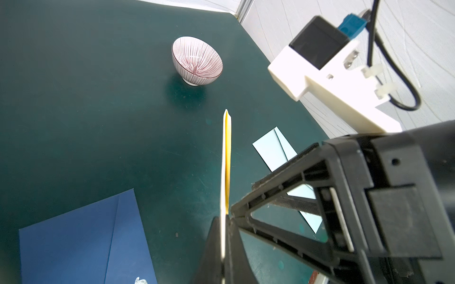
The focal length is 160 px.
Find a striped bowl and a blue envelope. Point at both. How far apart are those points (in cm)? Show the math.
Striped bowl: pixel (198, 63), depth: about 38.3 cm
Blue envelope: pixel (87, 246), depth: about 18.6 cm
Offset in the image plane: about 30.0 cm
Depth offset = 38.3 - 18.6 = 19.7 cm
Straight-line distance = sqrt(offset in the image plane^2 + depth offset^2) = sqrt(30.0^2 + 19.7^2) = 35.9 cm
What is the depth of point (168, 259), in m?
0.212
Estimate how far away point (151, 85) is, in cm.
32.3
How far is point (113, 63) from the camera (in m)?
0.309
